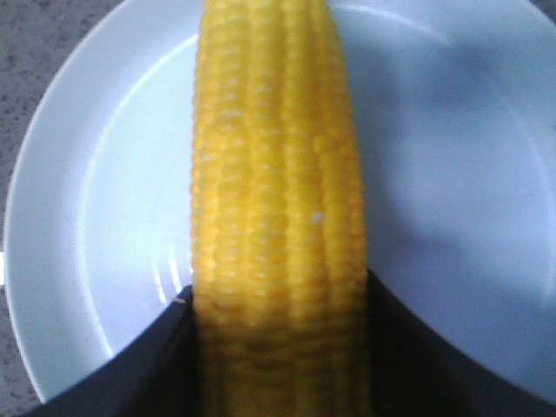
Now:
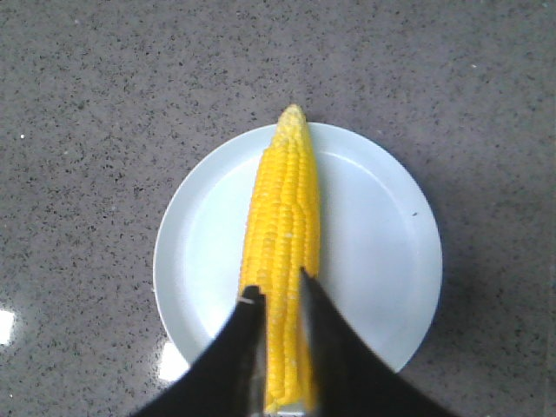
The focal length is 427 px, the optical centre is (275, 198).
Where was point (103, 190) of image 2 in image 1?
out of view
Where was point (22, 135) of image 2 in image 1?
out of view
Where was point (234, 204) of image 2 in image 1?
[175, 134]
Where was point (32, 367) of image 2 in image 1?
out of view
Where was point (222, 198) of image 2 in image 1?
[149, 124]
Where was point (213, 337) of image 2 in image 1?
on the gripper
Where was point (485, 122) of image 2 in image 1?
out of view
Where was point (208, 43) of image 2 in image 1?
out of view
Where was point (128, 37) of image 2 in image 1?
out of view
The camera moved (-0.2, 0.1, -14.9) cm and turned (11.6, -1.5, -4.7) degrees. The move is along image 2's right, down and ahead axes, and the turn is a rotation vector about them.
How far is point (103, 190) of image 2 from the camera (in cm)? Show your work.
Match in image 1: out of view, so can't triangulate
Depth by eye ≈ 32.8 cm
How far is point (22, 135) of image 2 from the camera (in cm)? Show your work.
Match in image 1: out of view, so can't triangulate
Depth by eye ≈ 35.5 cm
